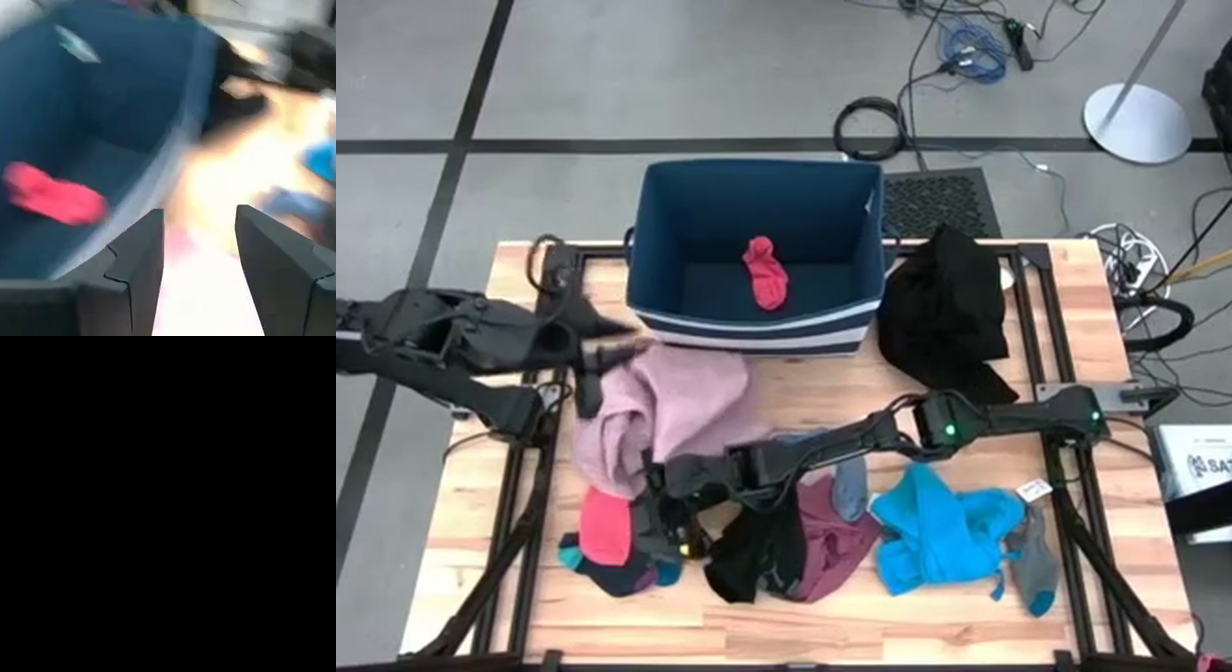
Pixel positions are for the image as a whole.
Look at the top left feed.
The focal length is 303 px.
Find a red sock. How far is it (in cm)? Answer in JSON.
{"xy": [55, 194], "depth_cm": 49.2}
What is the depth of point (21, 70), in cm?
42.5
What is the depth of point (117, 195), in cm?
51.9
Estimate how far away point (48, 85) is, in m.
0.475
